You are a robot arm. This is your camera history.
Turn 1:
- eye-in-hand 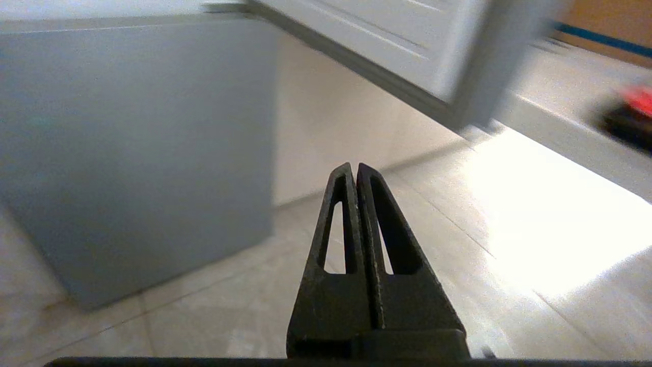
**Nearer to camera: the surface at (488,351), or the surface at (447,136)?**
The surface at (488,351) is the nearer one.

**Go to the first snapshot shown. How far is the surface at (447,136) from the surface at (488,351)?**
Approximately 3.5 feet.

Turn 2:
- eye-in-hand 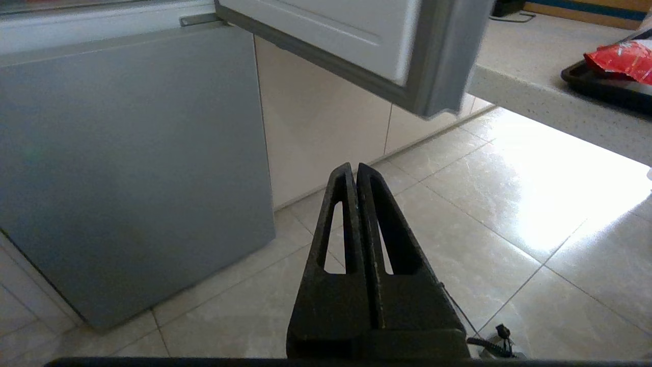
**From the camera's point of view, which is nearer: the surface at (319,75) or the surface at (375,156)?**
Going with the surface at (319,75).

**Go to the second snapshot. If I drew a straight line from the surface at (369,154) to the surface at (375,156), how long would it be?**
That's roughly 0.2 feet.

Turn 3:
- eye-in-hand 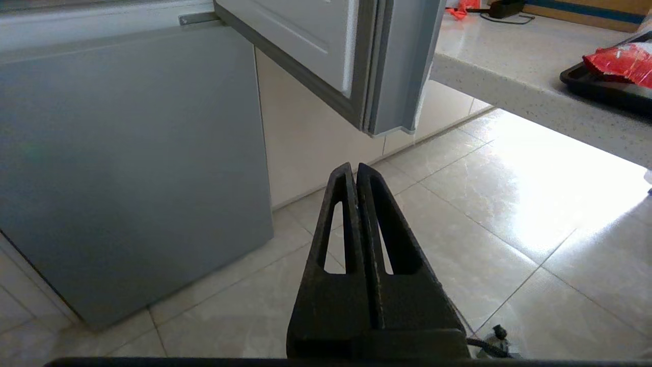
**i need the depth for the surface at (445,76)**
1.6 feet.

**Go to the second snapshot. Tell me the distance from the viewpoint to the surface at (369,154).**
Roughly 4.8 feet.

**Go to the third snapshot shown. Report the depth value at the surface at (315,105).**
Its depth is about 3.7 feet.

